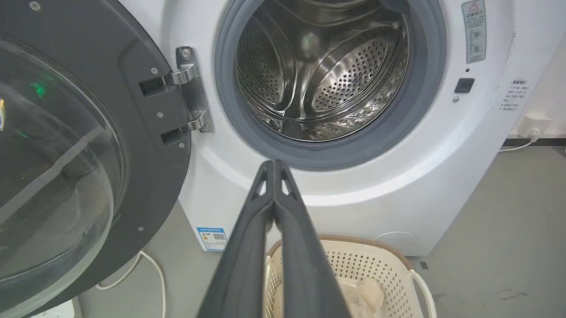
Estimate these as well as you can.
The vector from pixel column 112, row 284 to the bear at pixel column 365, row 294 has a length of 66.1 centimeters.
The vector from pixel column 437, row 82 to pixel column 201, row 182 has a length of 44.7 centimeters.
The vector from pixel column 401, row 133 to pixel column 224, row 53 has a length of 31.3 centimeters.
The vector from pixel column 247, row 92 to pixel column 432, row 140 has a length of 35.4 centimeters.
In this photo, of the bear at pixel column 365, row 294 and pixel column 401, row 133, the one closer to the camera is pixel column 401, row 133.
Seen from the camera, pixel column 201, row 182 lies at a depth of 44.0 centimeters.
